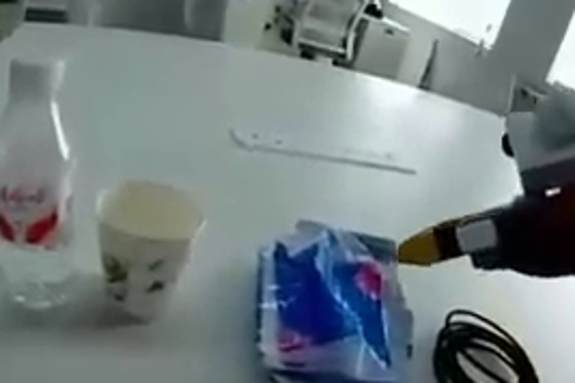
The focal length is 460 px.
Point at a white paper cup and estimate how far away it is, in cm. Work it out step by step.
Position in the image: (147, 218)
Edge pixels: (113, 299), (161, 186)
Span in the image = √((161 - 113)² + (299 - 186)²) = 123 px
Real span ≈ 8.6 cm
Depth = focal length × real span / span in the image = 460 × 8.6 / 123 = 32.2 cm
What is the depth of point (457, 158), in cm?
82.0
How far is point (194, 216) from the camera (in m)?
0.302
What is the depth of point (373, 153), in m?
0.700
